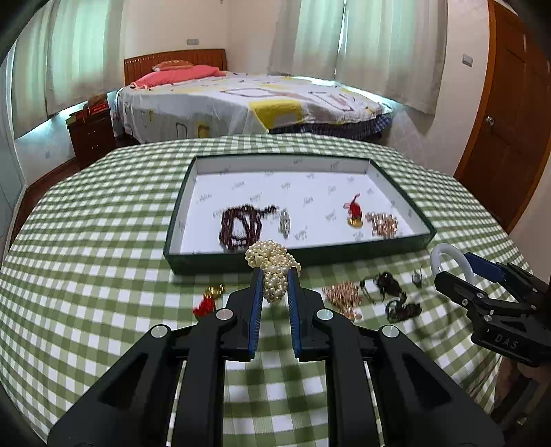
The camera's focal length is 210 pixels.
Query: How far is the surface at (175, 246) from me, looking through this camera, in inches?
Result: Roughly 7.9 inches
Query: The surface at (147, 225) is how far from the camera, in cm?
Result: Roughly 24.4 centimeters
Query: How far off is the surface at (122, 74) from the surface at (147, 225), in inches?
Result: Roughly 89.9 inches
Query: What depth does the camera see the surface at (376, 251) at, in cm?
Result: Roughly 22.5 centimeters
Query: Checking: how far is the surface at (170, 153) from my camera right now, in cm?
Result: Roughly 39.7 centimeters
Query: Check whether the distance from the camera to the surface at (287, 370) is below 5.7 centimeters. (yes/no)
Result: No
